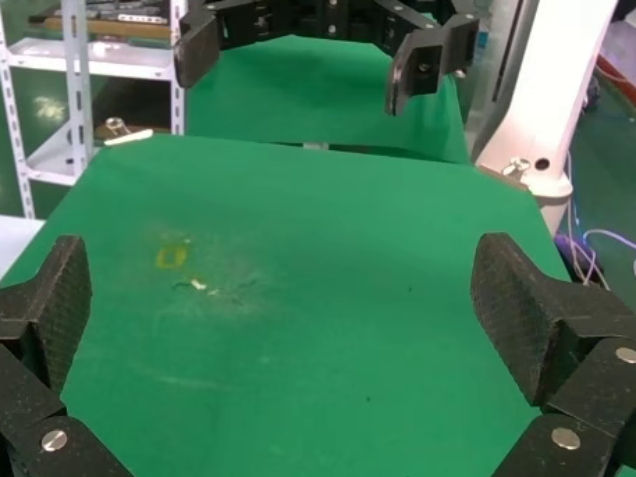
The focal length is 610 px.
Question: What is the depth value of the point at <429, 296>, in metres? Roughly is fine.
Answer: 0.64 m

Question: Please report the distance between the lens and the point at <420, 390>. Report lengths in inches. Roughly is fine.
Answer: 21 in

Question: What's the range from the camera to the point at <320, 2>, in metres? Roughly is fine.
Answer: 0.33 m

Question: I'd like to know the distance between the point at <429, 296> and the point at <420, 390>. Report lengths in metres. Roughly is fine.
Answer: 0.13 m

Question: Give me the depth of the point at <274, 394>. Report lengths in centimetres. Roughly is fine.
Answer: 50 cm

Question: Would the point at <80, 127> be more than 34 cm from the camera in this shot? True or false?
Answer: true

